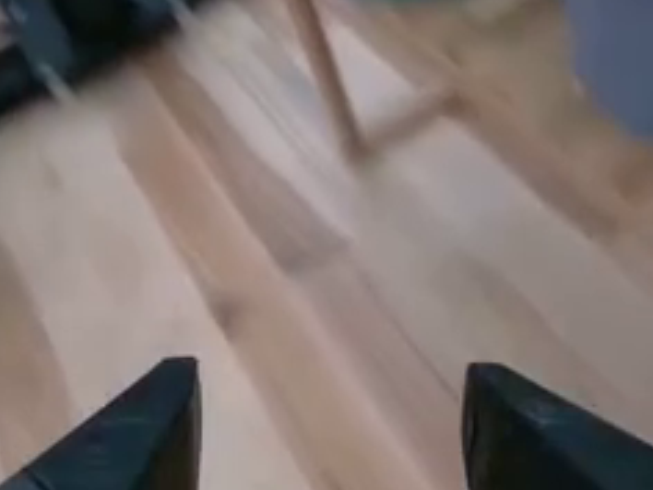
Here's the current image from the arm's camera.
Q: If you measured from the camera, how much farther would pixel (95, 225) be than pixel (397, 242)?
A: Pixel (95, 225) is 0.08m farther back.
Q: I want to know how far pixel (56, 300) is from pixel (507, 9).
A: About 0.34m, straight-line.
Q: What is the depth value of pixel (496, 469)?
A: About 0.10m from the camera.
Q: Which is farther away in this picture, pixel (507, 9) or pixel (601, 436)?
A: Looks like pixel (507, 9).
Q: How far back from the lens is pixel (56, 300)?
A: It's roughly 0.53m from the lens.
